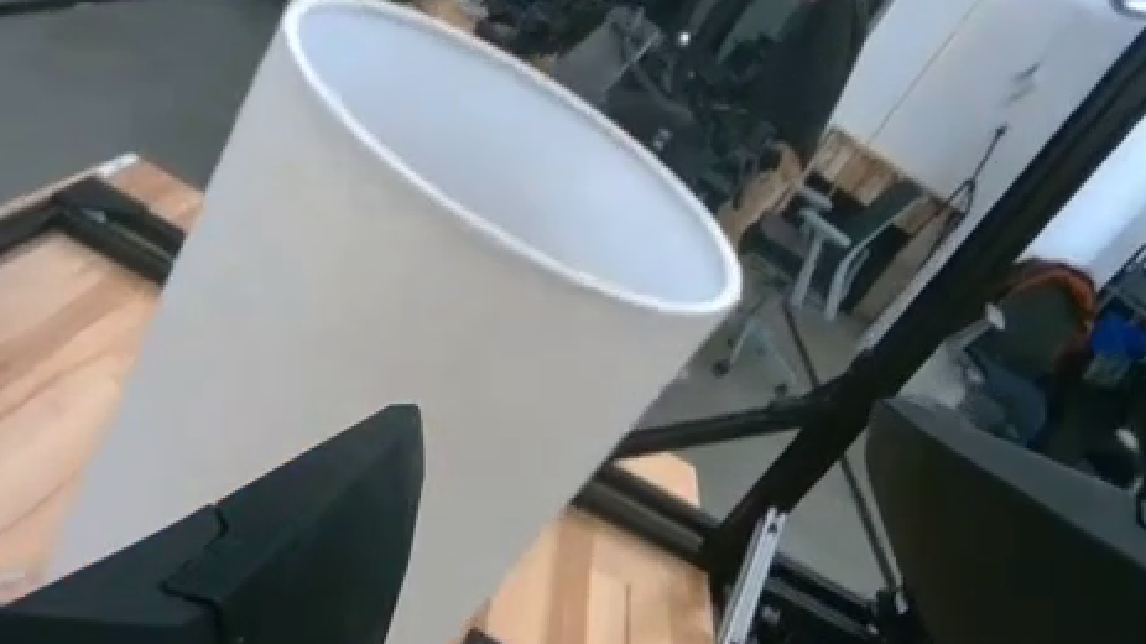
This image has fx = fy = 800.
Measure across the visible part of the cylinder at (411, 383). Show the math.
Physical size ≈ 13.5 cm
Edge pixels: (177, 264), (589, 474)
Size in the image = √((589 - 177)² + (474 - 264)²) = 462 px
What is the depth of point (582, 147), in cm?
30.6
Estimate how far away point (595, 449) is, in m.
0.240
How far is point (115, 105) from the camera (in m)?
2.709
